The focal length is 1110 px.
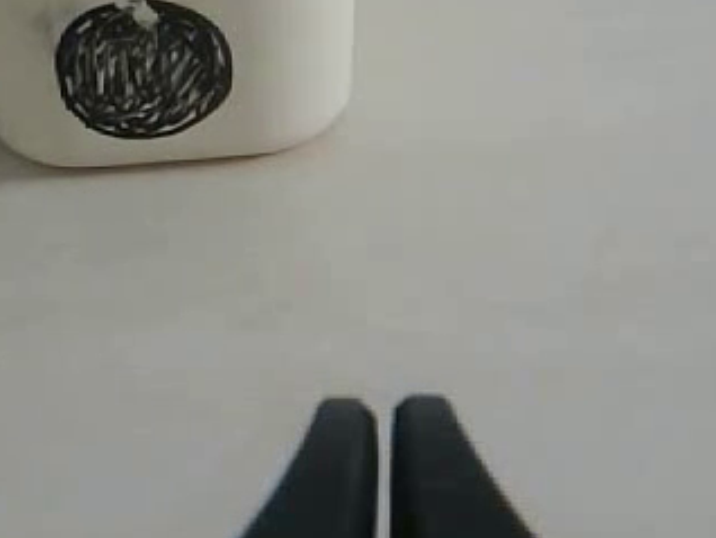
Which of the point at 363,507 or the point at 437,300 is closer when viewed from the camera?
the point at 363,507

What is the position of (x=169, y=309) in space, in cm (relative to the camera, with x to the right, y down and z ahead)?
(-6.7, 1.4, 40.3)

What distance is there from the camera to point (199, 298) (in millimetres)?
407

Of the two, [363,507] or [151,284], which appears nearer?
[363,507]

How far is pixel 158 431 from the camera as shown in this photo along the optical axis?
35.9 centimetres

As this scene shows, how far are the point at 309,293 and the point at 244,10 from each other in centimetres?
11.1

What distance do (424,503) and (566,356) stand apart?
0.292m

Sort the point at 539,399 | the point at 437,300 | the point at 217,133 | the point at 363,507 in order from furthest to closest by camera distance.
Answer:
the point at 217,133 → the point at 437,300 → the point at 539,399 → the point at 363,507

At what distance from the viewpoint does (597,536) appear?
1.060 feet

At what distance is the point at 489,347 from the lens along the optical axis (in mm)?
383

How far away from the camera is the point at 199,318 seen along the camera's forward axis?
1.308ft

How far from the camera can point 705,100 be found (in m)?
0.504

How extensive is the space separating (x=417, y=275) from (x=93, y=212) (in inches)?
5.33

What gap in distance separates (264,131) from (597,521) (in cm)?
21.7

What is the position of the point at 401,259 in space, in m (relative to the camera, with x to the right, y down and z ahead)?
(0.017, -0.003, 0.421)

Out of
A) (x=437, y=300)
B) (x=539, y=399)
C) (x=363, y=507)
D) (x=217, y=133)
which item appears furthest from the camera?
(x=217, y=133)

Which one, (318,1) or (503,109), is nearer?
(318,1)

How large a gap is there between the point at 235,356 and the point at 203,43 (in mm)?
126

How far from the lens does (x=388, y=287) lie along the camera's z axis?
1.340ft

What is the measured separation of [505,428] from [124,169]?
20.7 centimetres

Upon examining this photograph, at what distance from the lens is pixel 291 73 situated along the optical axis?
447 mm

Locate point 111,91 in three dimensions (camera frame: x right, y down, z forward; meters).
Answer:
(-0.097, -0.070, 0.437)

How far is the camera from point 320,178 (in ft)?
1.520
